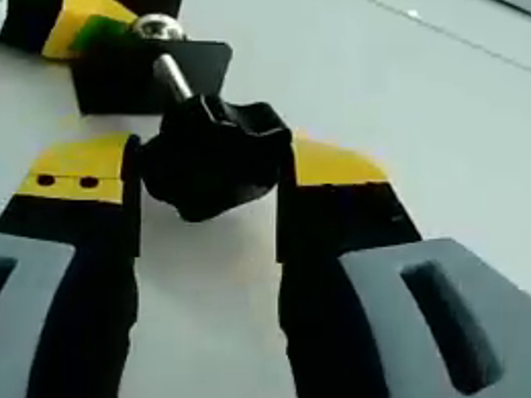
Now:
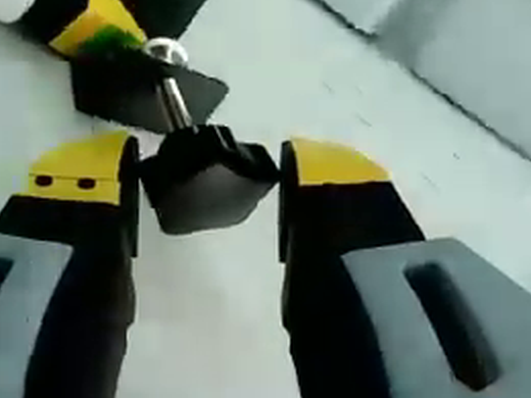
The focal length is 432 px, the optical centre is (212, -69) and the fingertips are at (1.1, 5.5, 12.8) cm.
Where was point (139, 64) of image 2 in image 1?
[139, 47]
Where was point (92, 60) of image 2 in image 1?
[90, 56]
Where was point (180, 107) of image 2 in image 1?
[177, 81]
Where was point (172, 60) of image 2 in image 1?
[166, 34]
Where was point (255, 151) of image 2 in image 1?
[256, 114]
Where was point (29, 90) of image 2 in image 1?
[30, 104]
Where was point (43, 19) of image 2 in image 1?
[28, 31]
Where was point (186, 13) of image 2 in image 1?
out of view
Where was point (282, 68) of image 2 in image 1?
[307, 10]
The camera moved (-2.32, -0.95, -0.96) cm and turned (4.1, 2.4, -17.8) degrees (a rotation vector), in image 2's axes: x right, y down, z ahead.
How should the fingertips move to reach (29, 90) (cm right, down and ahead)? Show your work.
Same point in image 1: (30, 104)
Lens distortion: too large to triangulate
Depth ≈ 13.9 cm
Right of the camera ≈ -6.6 cm
Down from the camera ≈ 5.8 cm
From the fingertips = (right, down, depth) - fingertips = (-6.6, 5.8, 13.9) - (1.1, 5.5, 12.8) = (-7.7, 0.3, 1.1) cm
Between the fingers? no
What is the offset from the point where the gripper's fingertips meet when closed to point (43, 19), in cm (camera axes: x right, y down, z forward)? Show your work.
Same point in image 1: (28, 31)
Lens distortion: too large to triangulate
Depth ≈ 15.3 cm
Right of the camera ≈ -6.4 cm
Down from the camera ≈ 3.3 cm
From the fingertips = (right, down, depth) - fingertips = (-6.4, 3.3, 15.3) - (1.1, 5.5, 12.8) = (-7.5, -2.2, 2.5) cm
Between the fingers? no
